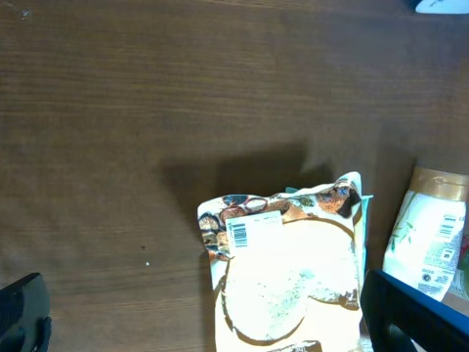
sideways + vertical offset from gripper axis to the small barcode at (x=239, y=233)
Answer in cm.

In the tool frame, pointing the fingers straight at the small barcode at (x=239, y=233) calls for a shift of 2.9cm right and 9.5cm down.

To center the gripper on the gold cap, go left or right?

In this image, the gold cap sits on the gripper's right.

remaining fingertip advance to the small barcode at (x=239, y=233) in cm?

In the pointing direction, the distance still to close between the jaws and the small barcode at (x=239, y=233) is 15.9cm.

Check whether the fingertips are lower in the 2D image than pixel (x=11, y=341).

No.

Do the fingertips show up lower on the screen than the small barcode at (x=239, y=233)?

Yes.

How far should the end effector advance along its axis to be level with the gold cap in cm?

To be level with the gold cap, the gripper must still advance 19.9cm.

